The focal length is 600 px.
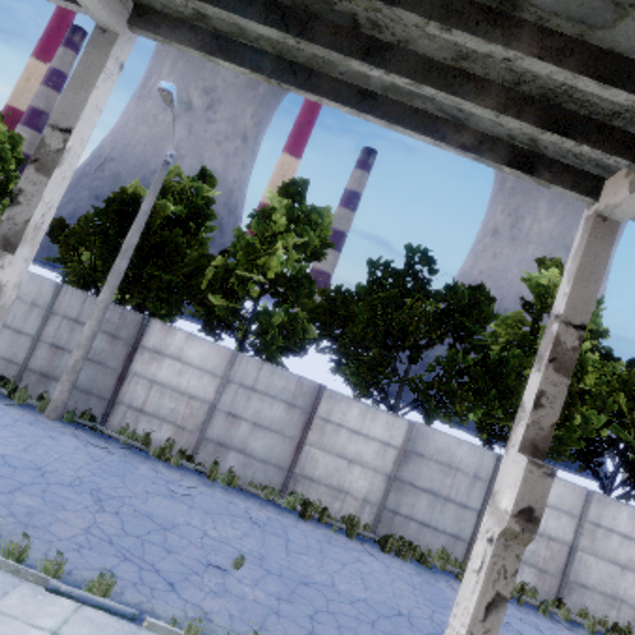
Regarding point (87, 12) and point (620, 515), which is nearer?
point (87, 12)

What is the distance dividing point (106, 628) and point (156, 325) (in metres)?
11.1

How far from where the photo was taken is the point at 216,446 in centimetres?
1979

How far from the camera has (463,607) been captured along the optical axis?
640 cm

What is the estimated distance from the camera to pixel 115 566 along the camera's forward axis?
468 inches

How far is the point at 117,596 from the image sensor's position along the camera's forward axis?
1093 centimetres

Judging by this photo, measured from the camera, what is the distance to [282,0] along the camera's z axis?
18.0 feet

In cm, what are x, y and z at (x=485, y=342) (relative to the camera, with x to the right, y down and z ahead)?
(650, 86, 2288)

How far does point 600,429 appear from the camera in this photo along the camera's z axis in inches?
911

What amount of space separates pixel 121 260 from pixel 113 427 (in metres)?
5.28

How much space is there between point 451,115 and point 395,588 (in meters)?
13.2

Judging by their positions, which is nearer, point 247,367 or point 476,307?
point 247,367

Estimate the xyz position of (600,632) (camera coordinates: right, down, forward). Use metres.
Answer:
(8.53, 9.27, 18.68)

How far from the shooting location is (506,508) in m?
6.11

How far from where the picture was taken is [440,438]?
19.5 metres

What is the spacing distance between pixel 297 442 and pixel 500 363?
7243 millimetres

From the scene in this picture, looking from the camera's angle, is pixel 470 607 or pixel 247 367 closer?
pixel 470 607

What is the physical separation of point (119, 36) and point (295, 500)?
603 inches

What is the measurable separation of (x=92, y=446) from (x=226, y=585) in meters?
7.16

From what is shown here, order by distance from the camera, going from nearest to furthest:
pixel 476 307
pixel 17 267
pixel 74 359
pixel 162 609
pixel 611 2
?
pixel 611 2
pixel 17 267
pixel 162 609
pixel 74 359
pixel 476 307

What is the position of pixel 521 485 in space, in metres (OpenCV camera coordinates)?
(2.00, 1.60, 5.96)

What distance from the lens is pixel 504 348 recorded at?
23.0 m

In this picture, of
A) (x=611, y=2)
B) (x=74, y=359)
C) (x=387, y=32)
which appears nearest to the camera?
(x=611, y=2)
